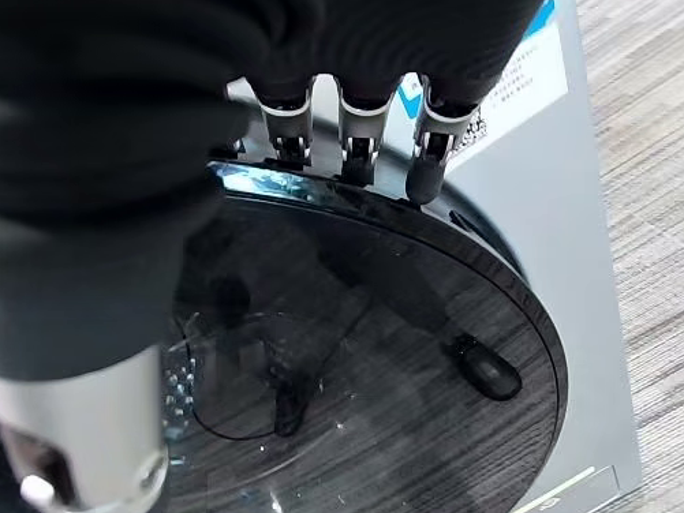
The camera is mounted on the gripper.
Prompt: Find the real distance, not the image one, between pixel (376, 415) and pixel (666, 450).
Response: Approximately 46.5 centimeters

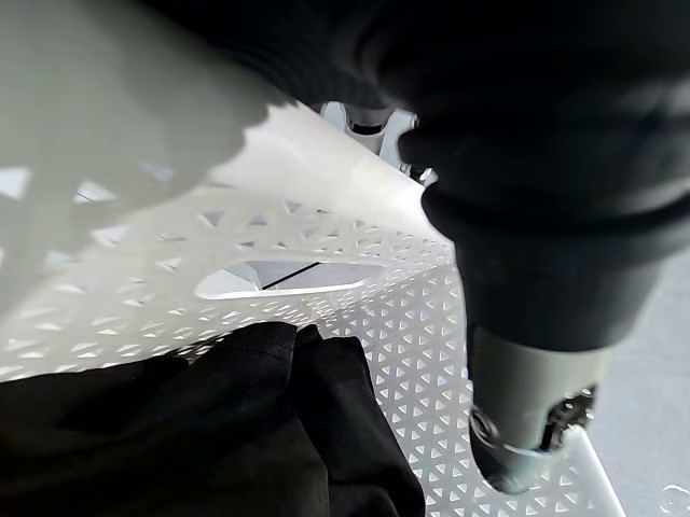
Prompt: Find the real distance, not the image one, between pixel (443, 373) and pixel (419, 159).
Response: Approximately 20.8 centimeters

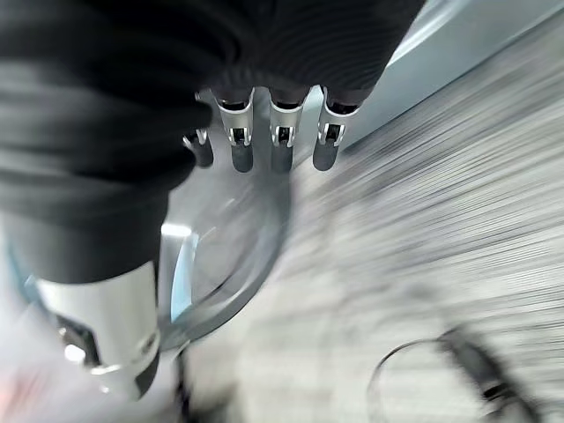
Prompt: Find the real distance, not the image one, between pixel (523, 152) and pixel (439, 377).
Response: Approximately 46.2 centimeters

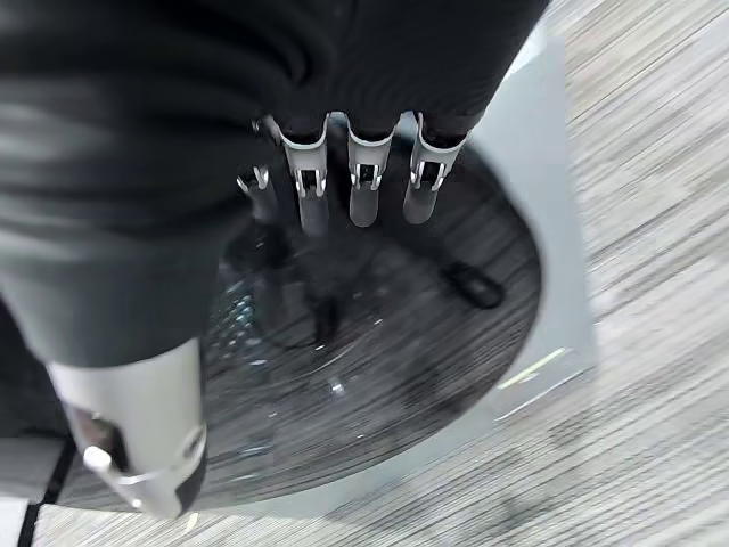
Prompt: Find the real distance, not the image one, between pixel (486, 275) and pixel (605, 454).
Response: Approximately 39.3 centimeters

